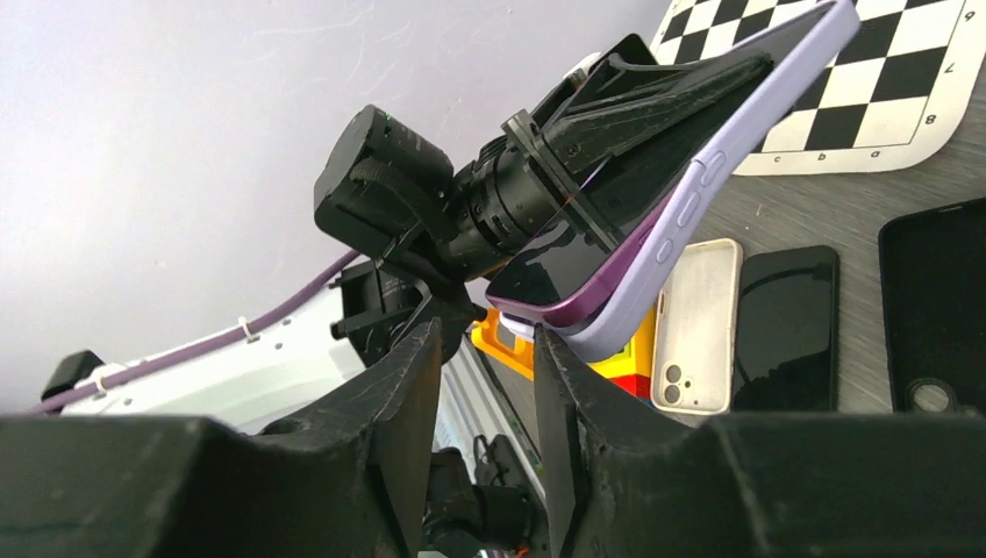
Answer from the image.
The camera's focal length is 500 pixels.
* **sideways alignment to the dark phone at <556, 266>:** right 2.4 centimetres
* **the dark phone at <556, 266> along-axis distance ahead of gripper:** 3.1 centimetres
